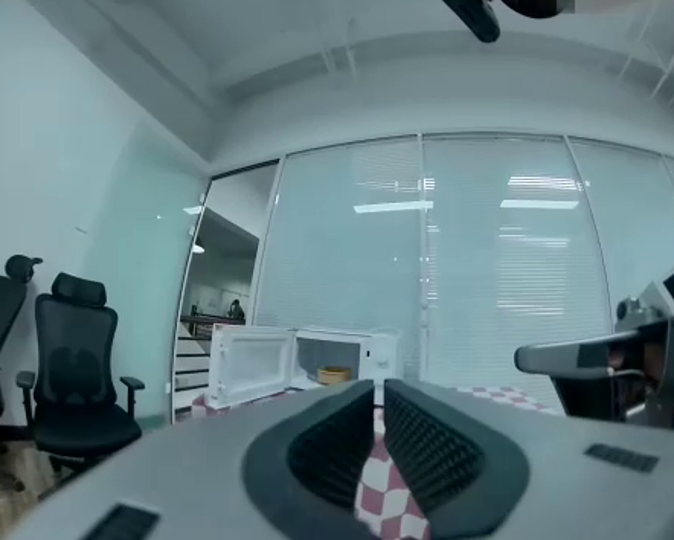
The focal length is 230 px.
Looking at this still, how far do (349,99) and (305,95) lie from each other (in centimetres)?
54.7

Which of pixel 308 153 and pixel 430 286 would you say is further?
pixel 308 153

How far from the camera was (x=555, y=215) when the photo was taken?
0.976 metres

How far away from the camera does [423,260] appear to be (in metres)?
1.206

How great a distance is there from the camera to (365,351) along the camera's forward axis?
823 mm

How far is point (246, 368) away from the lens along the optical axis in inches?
28.21

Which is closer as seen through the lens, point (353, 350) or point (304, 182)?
point (353, 350)

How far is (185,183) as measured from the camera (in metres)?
1.921

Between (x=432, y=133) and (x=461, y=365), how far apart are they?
153.1 centimetres

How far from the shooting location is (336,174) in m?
1.585

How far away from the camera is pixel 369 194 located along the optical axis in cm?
144.5

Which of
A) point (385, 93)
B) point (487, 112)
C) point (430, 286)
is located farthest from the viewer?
point (385, 93)

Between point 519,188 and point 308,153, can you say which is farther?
point 308,153

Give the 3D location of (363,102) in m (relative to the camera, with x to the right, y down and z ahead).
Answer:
(0.181, -1.431, 1.701)

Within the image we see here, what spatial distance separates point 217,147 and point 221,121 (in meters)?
0.369

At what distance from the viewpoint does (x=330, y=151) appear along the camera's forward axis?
1.671 m

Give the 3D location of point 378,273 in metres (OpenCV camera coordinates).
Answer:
(0.237, 0.022, 1.286)

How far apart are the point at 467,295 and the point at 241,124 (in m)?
2.710

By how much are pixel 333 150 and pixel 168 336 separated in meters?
2.041

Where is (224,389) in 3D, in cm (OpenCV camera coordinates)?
(-33.8, 34.6, 61.6)

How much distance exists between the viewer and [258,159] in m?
1.927

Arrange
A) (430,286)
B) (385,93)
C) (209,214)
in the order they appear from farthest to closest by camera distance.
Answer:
(209,214)
(385,93)
(430,286)

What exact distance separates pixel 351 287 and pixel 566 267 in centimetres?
126.4
